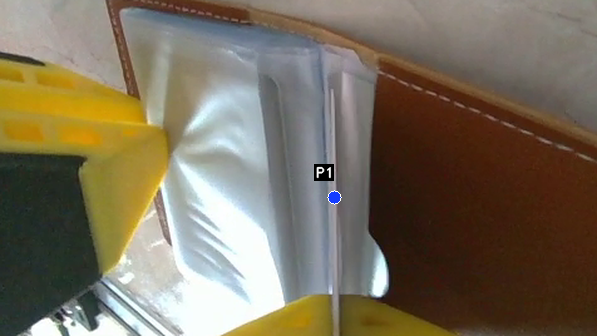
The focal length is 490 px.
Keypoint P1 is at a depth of 0.11 m.
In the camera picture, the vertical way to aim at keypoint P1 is up.
